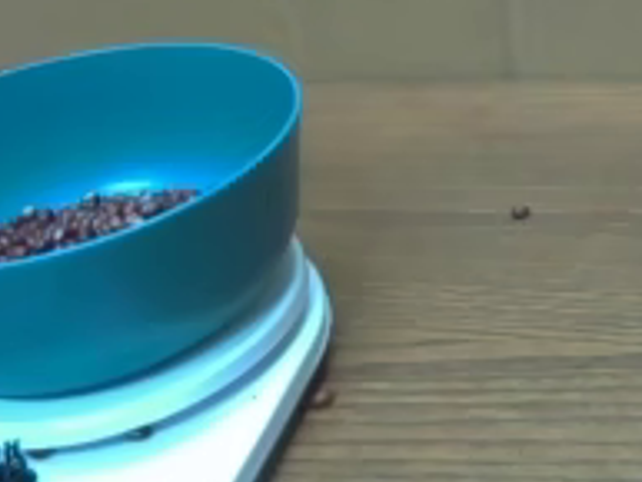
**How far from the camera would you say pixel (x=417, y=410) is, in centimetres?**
40 cm.

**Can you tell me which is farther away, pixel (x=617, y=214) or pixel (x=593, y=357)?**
Pixel (x=617, y=214).

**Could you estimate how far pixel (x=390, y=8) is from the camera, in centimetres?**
65 cm.

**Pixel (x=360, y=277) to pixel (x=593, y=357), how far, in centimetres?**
12 cm.

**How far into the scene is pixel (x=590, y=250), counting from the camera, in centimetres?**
46 cm.

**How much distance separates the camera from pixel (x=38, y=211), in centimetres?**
48 cm.

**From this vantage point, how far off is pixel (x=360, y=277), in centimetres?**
48 cm.

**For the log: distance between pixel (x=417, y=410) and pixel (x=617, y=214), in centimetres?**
15 cm.

